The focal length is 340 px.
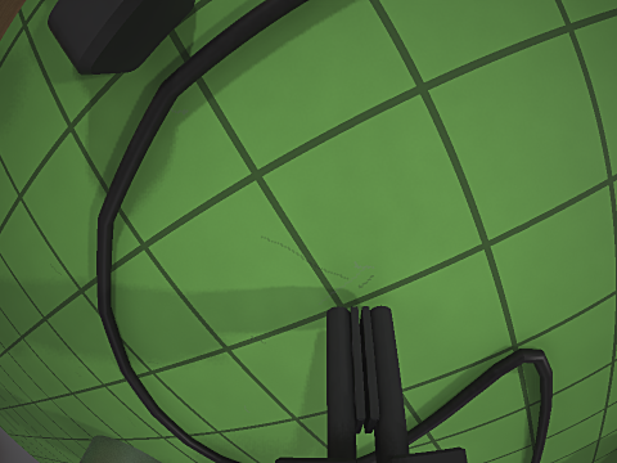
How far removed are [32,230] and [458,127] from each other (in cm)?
16.7

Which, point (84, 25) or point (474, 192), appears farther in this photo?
point (474, 192)

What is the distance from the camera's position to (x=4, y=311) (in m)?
0.15

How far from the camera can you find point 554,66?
6.7cm

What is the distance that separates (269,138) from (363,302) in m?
0.06

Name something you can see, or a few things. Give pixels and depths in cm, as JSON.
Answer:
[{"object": "charger", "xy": [113, 31], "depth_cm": 5.6}]

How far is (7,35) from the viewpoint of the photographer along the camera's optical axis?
3.10 inches

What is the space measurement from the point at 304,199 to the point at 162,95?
49 millimetres

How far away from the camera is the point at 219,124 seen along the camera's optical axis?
0.09 metres

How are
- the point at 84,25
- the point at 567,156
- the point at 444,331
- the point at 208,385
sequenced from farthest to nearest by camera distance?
the point at 208,385 → the point at 444,331 → the point at 567,156 → the point at 84,25

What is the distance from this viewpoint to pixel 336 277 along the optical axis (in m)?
0.10

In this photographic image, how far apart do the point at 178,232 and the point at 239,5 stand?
0.07m

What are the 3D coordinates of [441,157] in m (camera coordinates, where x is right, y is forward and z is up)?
(0.035, 0.083, 0.020)

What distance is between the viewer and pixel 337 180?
0.295 ft

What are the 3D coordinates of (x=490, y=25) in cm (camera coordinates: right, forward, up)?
(4.6, 6.6, 5.3)

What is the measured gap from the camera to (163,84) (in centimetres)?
7.8

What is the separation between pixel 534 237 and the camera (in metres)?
0.09

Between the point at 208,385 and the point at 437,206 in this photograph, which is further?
the point at 208,385
